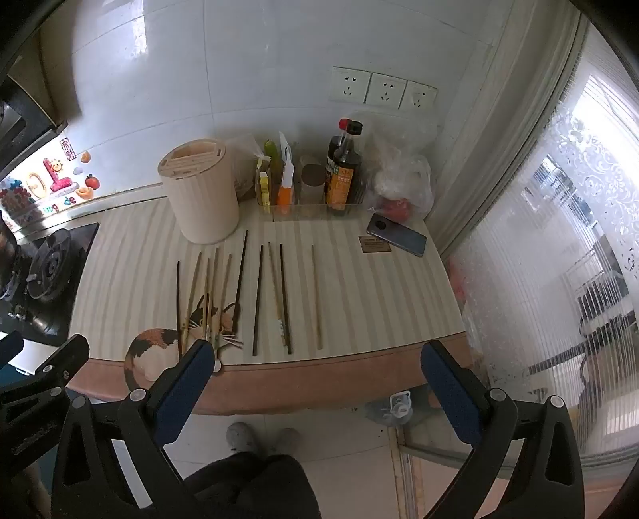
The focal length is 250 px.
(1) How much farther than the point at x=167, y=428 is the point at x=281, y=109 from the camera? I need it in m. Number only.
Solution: 0.370
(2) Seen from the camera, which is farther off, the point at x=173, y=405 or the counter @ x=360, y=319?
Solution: counter @ x=360, y=319
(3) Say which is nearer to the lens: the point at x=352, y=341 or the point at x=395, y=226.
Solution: point at x=352, y=341
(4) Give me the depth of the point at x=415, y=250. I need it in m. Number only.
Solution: 0.549
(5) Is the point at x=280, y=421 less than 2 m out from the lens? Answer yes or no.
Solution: Yes
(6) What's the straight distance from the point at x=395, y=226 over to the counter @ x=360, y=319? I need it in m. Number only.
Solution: 0.257
